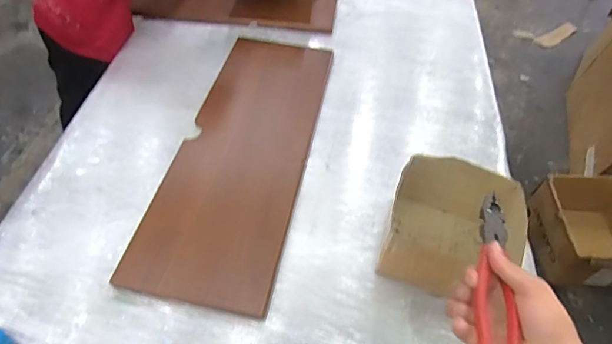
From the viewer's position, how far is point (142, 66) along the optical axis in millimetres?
1334

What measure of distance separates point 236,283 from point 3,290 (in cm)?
50.0

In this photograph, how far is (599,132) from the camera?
80.48 inches

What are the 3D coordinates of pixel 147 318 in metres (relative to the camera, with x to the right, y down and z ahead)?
(-0.322, 0.298, 0.824)

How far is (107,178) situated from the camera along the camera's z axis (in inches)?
41.61

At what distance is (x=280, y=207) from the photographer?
1036 millimetres

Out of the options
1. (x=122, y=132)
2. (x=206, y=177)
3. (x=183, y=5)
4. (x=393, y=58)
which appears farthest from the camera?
(x=393, y=58)

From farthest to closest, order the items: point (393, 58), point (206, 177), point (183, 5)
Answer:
point (393, 58)
point (183, 5)
point (206, 177)

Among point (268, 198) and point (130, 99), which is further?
point (130, 99)

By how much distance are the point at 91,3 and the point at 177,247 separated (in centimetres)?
90.3

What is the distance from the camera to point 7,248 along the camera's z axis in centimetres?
93.1

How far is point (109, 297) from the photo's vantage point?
33.05 inches

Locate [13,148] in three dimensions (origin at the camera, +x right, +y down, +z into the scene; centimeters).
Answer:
(-167.0, -13.3, 230.5)

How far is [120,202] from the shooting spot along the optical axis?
1005 millimetres

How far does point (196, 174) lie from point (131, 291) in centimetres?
31.5

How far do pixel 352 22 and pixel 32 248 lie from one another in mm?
1251

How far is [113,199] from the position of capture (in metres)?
1.011

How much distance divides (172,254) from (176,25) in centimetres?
92.0

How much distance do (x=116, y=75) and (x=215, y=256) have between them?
0.776 m

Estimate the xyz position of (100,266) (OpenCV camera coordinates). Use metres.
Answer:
(-0.451, 0.207, 0.886)

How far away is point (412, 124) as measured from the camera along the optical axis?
1653mm

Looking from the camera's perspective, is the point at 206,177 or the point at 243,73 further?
the point at 243,73
